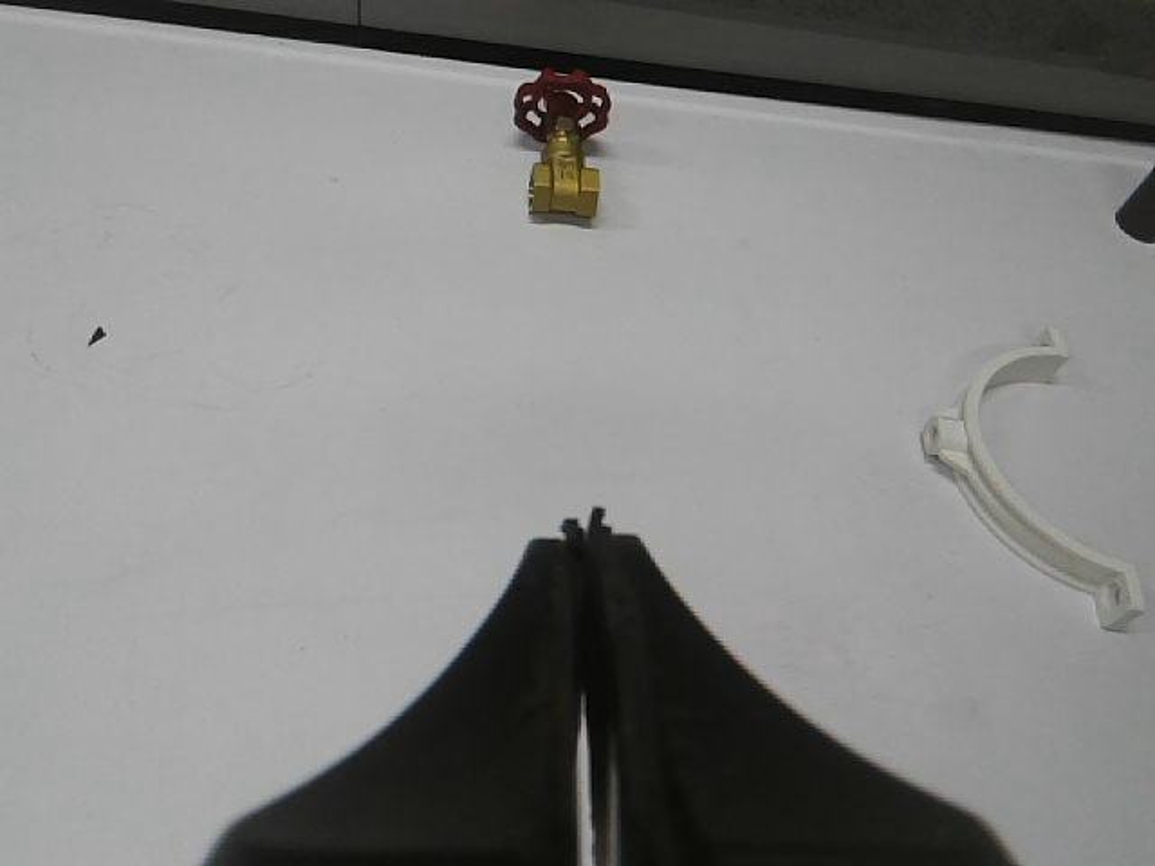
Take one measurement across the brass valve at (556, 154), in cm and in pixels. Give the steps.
Real size ≈ 7.3 cm
Edge pixels: (551, 210), (564, 75)
Apparent size = √((564 − 551)² + (210 − 75)²) = 136 px
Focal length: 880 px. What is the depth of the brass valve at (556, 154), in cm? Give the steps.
Distance from the camera = focal length × real size / apparent size = 880 × 7.3 / 136 = 47.2 cm
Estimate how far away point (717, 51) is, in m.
0.552
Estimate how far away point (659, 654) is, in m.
0.088
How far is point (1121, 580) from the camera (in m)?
0.360
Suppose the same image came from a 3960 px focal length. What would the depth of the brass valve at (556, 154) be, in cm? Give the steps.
Distance from the camera = focal length × real size / apparent size = 3960 × 7.3 / 136 = 212.6 cm
